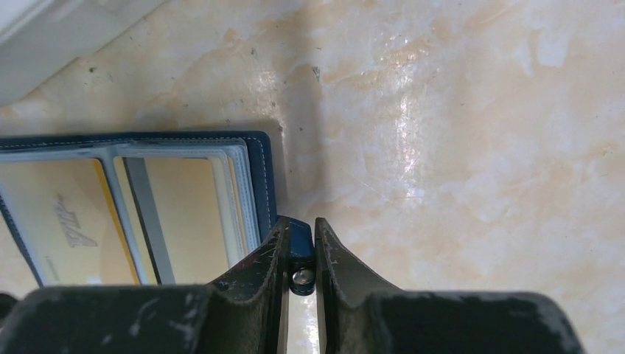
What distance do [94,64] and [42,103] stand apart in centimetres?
3.7

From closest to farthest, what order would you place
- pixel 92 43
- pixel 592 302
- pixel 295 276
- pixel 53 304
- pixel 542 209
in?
pixel 53 304 < pixel 295 276 < pixel 92 43 < pixel 542 209 < pixel 592 302

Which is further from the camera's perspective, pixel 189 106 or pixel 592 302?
pixel 592 302

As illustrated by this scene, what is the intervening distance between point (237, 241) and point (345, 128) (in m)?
0.079

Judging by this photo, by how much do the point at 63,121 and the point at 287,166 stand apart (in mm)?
117

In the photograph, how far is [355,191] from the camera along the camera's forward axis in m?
0.169

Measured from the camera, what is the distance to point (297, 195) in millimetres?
171

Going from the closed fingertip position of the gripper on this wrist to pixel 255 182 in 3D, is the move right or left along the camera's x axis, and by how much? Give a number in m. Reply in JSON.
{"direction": "left", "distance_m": 0.024}

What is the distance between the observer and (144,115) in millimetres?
159

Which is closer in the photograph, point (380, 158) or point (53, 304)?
point (53, 304)

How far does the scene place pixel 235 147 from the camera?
142 millimetres

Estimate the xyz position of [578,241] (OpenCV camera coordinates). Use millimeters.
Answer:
(147, 34, 174)

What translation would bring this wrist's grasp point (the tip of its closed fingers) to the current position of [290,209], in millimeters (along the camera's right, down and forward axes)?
(-8, -4, 26)

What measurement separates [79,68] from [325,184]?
13.3cm

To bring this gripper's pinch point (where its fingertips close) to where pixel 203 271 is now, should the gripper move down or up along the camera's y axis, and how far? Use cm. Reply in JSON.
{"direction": "down", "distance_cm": 3.0}

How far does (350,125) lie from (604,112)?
0.393ft

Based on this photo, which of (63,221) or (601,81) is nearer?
(601,81)

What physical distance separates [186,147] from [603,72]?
0.193 meters

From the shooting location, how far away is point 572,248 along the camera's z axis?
0.176m

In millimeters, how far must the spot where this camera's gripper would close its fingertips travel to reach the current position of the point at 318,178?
29

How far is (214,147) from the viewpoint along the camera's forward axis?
5.66 inches

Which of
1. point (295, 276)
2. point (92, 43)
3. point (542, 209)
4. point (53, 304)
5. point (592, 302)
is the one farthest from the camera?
point (592, 302)

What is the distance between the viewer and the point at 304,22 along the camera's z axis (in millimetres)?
141

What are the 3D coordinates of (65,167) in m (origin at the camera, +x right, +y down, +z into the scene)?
(-0.123, -0.006, 0.157)

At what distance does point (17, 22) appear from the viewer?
0.090 m

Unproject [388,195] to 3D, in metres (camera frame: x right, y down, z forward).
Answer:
(0.040, 0.009, 0.169)

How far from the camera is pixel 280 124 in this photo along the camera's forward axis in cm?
15.8
